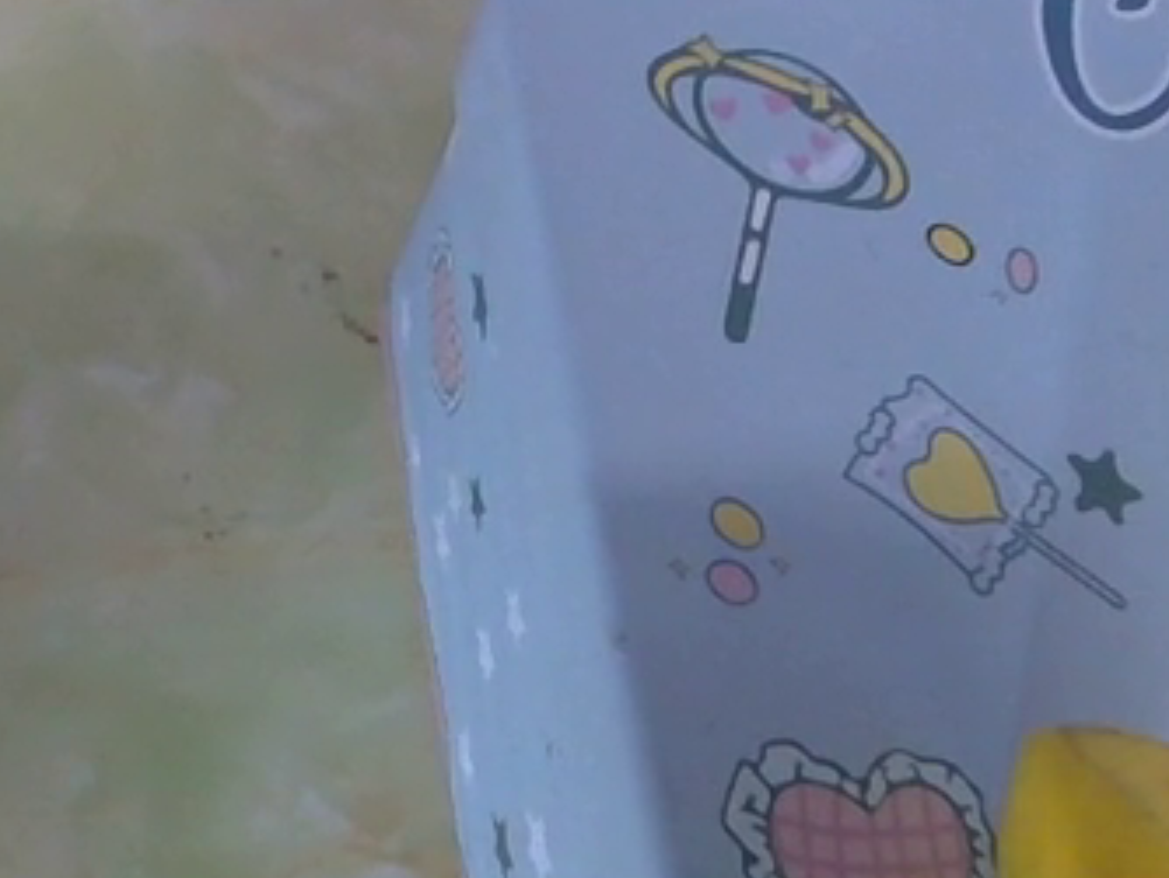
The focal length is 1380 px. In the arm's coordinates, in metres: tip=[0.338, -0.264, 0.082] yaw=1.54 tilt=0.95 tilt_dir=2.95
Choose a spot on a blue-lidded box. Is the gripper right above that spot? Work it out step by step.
Blue-lidded box: pixel (974, 313)
Spot straight below the gripper: (322, 785)
Error right in the image ~ 0.040 m
Error up in the image ~ 0.030 m
Image right, in the arm's axes = (cos(yaw), sin(yaw)) = (cos(1.54), sin(1.54)) = (0.031, 1.000)
Image up, in the arm's axes = (-sin(yaw), cos(yaw)) = (-1.000, 0.031)
Move = error right * image right + error up * image up = 0.040 * (0.031, 1.000) + 0.030 * (-1.000, 0.031) = (-0.029, 0.041) m
New position = tip + move = (0.338, -0.264) + (-0.029, 0.041) = (0.309, -0.223) m
Distance to move = sqrt((-0.029)**2 + 0.041**2) = 0.050 m
Lined up (within 0.02 m)? 0.050 >= 0.02, so no
